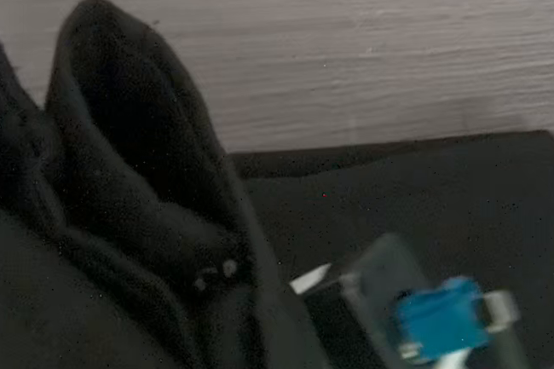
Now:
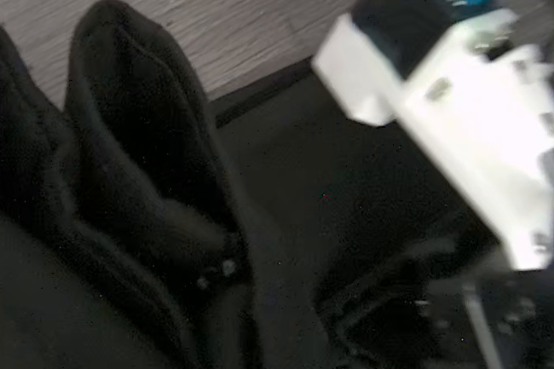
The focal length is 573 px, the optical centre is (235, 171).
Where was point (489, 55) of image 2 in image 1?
moved
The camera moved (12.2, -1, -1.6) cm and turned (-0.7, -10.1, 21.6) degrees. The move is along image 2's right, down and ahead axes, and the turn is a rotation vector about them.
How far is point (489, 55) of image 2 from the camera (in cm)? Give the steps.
In image 1: it moved, so can't triangulate
Estimated depth ≈ 16.3 cm
